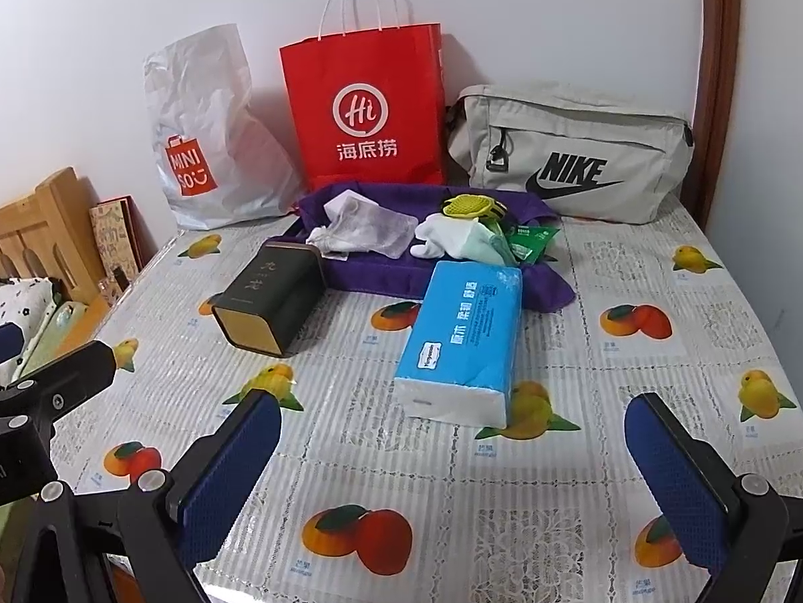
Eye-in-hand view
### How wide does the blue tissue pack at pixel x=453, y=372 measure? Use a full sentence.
The blue tissue pack at pixel x=453, y=372 is roughly 3.5 in across.

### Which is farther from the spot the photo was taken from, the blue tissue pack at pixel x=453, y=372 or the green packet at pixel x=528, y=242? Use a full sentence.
Of the pair the blue tissue pack at pixel x=453, y=372 and the green packet at pixel x=528, y=242, the one farther out is the green packet.

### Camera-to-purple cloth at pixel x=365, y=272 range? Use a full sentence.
The camera's distance to the purple cloth at pixel x=365, y=272 comes out to 18.3 in.

